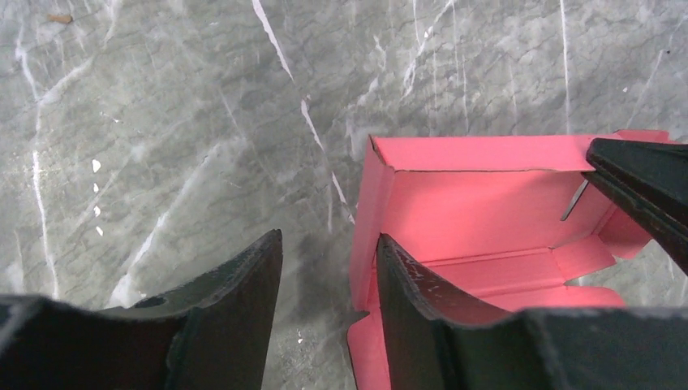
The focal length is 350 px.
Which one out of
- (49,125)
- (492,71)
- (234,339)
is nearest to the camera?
(234,339)

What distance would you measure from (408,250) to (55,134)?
0.577ft

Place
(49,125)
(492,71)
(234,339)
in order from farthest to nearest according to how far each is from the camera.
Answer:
(492,71) → (49,125) → (234,339)

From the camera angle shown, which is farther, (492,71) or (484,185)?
(492,71)

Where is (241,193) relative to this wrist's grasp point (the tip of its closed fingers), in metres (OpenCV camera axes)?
(-0.044, -0.019, 0.025)

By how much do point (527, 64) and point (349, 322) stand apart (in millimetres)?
190

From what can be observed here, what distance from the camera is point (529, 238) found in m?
0.200

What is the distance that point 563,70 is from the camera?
8.83 inches

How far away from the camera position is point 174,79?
16.9cm

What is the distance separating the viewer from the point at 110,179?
160 mm

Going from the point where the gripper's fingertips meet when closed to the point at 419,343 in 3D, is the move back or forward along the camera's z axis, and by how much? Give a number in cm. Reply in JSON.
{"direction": "back", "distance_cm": 8.2}

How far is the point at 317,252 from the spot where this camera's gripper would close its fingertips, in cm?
3.5

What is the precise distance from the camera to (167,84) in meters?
0.168

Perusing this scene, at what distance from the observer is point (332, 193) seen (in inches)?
7.27

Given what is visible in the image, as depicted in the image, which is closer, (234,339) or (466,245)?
(234,339)

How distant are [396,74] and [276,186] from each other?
0.301 ft

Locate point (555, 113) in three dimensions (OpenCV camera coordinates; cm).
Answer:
(13.5, -5.3, 22.1)

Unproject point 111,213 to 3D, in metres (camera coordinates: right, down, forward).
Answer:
(-0.107, 0.007, 0.160)

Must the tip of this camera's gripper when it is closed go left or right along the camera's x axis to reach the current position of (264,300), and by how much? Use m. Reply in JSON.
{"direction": "left", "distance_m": 0.020}

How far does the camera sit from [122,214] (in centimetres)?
16.1

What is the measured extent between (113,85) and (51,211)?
63mm

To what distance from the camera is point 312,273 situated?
18.0 cm

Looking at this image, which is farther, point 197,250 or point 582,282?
point 582,282

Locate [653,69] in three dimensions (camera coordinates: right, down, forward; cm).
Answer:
(21.7, -8.9, 24.3)

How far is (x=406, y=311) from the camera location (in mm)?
80

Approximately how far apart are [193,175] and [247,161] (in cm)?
2.6

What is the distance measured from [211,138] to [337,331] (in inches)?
4.58
